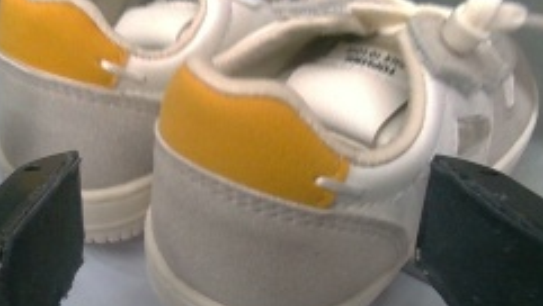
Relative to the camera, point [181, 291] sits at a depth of 11.8cm.
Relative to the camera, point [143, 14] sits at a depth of 15.1cm.
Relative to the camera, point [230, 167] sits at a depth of 10.0cm.
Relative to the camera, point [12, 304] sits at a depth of 6.3cm.
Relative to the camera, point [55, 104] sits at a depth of 11.9cm.
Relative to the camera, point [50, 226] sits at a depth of 7.5cm.
